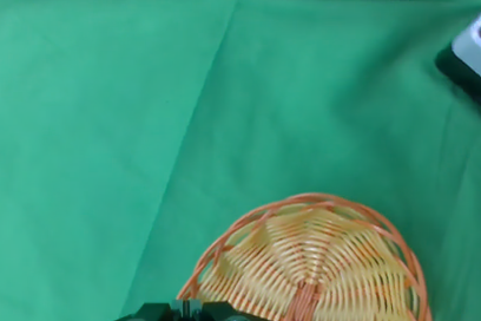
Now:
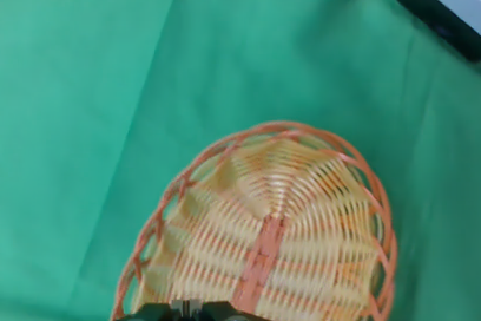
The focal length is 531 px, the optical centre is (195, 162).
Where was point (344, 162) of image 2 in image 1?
[379, 233]
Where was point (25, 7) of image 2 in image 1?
[69, 68]
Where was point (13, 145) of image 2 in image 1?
[54, 201]
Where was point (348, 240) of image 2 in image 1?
[383, 310]
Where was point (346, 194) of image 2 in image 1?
[380, 264]
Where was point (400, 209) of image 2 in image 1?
[436, 279]
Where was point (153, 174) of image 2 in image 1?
[189, 233]
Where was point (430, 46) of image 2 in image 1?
[470, 116]
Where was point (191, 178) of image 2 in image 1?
[226, 243]
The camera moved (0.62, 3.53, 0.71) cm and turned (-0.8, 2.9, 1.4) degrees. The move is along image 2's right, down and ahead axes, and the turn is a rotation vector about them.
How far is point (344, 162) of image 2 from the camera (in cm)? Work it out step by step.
Same point in image 1: (379, 233)
Lens distortion: small
Corrected for the turn = (379, 233) rotated by (0.8, -2.9, -1.4) degrees = (351, 220)
Disparity in y = 220 − 162 = 58 px
Pixels from centre = 220 − 162 = 58 px
Depth = (focal length × move down − pixels from centre × move ahead) / disparity = (531 × 3.53 − 58 × 0.71) / 58 = (1874.43 − 41.18) / 58 = 1833.25 / 58 = 31.6 cm
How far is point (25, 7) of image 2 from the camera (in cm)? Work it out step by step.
Same point in image 1: (69, 68)
Lens distortion: small
Corrected for the turn = (69, 68) rotated by (0.8, -2.9, -1.4) degrees = (37, 62)
Disparity in y = 62 − 7 = 55 px
Pixels from centre = 62 − 162 = -100 px
Depth = (focal length × move down − pixels from centre × move ahead) / disparity = (531 × 3.53 − (-100) × 0.71) / 55 = (1874.43 − (-71)) / 55 = 1945.43 / 55 = 35.4 cm
